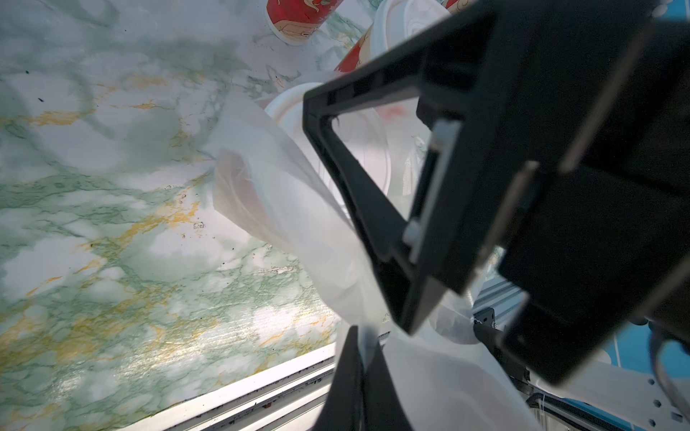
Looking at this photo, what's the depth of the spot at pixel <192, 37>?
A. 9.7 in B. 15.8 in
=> A. 9.7 in
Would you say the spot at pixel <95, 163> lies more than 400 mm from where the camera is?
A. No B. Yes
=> A. No
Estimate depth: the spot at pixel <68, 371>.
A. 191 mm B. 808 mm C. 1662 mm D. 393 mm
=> A. 191 mm
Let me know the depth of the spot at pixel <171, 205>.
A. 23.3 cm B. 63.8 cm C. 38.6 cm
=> A. 23.3 cm
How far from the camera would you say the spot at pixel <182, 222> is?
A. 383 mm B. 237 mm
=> B. 237 mm
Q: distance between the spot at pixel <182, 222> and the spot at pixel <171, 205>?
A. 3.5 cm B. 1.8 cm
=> B. 1.8 cm
